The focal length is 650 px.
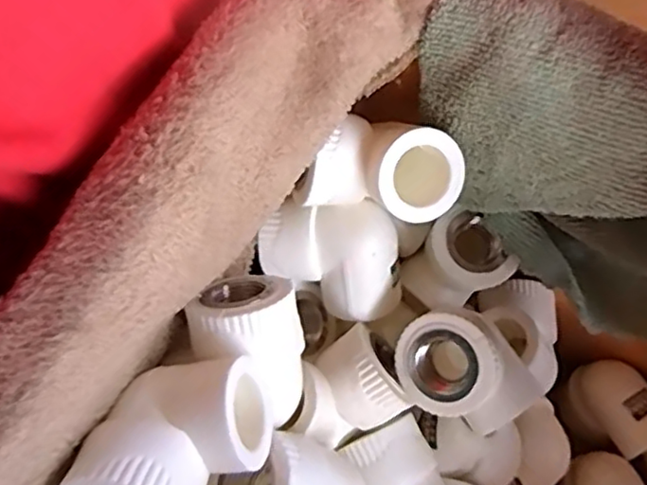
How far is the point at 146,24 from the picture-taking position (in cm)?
20.1

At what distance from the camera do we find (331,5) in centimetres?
21.0

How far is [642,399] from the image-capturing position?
36.0 centimetres

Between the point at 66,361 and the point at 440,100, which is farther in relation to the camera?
the point at 440,100

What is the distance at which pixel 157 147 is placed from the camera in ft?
0.604

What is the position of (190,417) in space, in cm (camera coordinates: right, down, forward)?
(-4.1, 5.3, 20.3)

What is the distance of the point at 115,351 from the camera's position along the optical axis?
178 millimetres

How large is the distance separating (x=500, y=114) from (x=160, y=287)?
0.420 feet

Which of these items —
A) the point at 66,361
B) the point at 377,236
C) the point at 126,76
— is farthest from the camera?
the point at 377,236

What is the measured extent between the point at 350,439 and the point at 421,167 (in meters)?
0.116

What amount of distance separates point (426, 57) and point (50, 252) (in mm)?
141

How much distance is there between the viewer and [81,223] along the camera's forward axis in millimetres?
179

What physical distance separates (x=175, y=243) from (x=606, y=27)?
0.506ft

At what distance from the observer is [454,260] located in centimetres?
28.5

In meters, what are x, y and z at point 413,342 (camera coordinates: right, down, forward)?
(0.036, 0.040, 0.267)

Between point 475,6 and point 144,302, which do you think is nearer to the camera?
point 144,302

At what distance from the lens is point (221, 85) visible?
0.630 feet

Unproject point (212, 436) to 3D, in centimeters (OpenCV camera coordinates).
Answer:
(-3.4, 5.8, 20.1)

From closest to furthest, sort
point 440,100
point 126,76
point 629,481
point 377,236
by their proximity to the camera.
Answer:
point 126,76
point 440,100
point 377,236
point 629,481

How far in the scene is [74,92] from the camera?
191mm

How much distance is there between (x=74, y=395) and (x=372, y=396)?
12.8 cm

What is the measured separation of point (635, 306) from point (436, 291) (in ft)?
0.277

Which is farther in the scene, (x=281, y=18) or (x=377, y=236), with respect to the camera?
(x=377, y=236)
